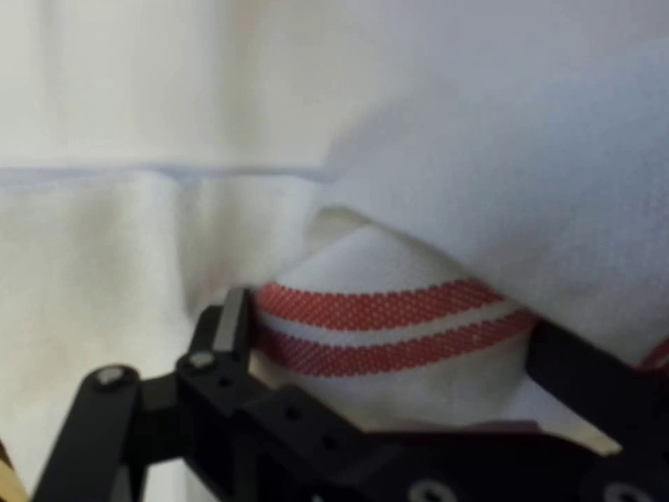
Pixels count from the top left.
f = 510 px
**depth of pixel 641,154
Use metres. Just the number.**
0.124

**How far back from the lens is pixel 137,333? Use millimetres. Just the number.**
158

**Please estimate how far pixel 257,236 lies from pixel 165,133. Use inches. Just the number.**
1.6

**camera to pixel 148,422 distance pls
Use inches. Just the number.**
4.1

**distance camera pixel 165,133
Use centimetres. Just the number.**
14.3

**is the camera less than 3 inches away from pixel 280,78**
no

